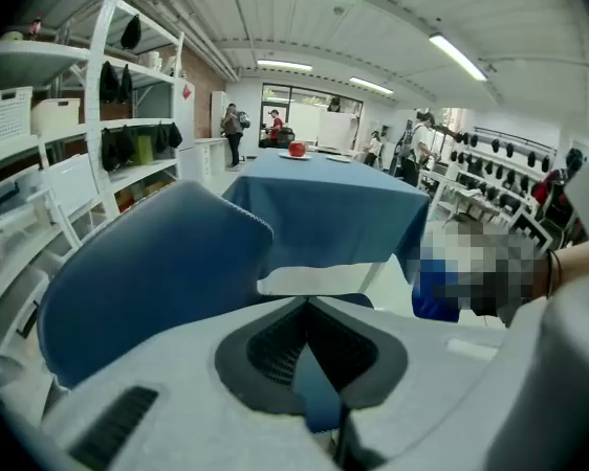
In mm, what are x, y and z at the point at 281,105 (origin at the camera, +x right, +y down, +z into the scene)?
(-451, -3906, 3855)

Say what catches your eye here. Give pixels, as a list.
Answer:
- backrest (149,281)

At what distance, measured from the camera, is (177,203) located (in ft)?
0.612

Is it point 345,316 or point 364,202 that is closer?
point 345,316

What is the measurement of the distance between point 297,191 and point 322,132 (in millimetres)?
2581

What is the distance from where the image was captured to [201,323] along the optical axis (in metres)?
0.073

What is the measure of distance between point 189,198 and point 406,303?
1295mm

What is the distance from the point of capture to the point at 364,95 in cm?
364.1

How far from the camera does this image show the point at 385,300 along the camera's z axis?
95.1 cm

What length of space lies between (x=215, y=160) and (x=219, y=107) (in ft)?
4.522

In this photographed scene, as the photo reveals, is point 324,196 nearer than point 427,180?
Yes

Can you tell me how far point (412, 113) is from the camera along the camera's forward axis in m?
3.307

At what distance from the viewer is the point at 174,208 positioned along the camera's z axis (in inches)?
7.11

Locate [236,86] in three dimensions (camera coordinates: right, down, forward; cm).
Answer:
(-169.9, -408.3, 317.5)

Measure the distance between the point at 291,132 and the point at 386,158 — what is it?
10.168 feet

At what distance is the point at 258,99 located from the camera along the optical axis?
3.515 m

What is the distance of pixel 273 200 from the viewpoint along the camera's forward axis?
0.375m

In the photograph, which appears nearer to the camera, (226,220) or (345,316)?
(345,316)
